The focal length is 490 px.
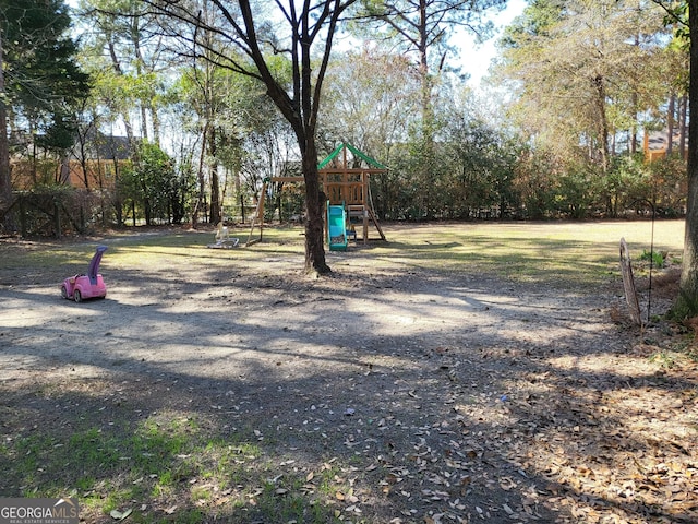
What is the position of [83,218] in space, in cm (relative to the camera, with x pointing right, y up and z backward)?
(-899, 146, -1666)

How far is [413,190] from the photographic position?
70.4 feet

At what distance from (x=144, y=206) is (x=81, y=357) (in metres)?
17.9

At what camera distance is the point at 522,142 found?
73.0ft

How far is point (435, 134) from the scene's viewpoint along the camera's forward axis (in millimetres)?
21438

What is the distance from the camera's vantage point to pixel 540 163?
21.9 m

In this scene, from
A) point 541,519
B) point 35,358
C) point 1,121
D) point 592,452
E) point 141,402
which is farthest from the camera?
point 1,121

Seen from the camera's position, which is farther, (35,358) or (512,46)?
(512,46)

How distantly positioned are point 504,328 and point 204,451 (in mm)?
3527

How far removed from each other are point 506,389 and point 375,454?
1.37 m

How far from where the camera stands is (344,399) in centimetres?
351

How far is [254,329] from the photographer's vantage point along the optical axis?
17.7ft

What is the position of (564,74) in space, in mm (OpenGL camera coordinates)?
(9776, 8489, -22328)

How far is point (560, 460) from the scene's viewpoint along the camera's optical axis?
2.68m

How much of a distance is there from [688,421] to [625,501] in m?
1.08

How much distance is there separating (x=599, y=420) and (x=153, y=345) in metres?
3.89

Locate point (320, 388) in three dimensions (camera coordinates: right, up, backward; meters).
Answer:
(-0.22, -0.95, -3.72)

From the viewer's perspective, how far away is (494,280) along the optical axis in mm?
7887

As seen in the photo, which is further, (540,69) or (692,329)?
(540,69)

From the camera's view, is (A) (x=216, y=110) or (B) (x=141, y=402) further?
(A) (x=216, y=110)

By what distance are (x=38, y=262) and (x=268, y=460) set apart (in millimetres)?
9989

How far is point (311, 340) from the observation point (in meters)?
4.96

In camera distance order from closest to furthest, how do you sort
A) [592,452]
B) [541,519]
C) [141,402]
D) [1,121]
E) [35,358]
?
1. [541,519]
2. [592,452]
3. [141,402]
4. [35,358]
5. [1,121]
